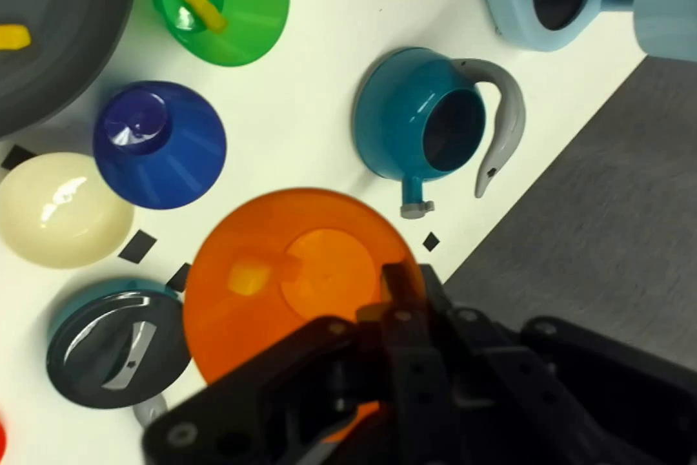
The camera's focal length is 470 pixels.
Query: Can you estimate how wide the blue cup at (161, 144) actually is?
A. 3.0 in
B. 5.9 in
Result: A
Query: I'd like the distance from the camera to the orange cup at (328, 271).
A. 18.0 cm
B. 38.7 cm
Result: A
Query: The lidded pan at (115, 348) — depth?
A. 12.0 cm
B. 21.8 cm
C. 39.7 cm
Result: C
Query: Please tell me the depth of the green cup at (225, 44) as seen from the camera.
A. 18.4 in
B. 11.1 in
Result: B
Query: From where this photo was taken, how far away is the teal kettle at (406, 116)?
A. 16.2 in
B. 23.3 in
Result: A
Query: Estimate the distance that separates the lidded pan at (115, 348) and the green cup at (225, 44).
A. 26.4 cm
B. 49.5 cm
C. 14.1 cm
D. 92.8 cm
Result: A
